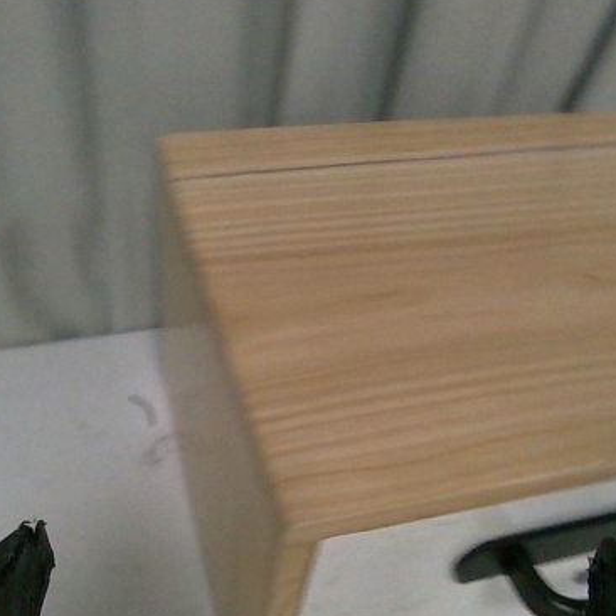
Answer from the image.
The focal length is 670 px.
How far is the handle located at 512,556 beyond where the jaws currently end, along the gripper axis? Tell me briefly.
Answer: The approach-axis offset between the TCP and the handle located at 512,556 is 4.4 inches.
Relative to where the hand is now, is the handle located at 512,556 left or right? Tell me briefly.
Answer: For alignment with the handle located at 512,556, the direction of travel is right.
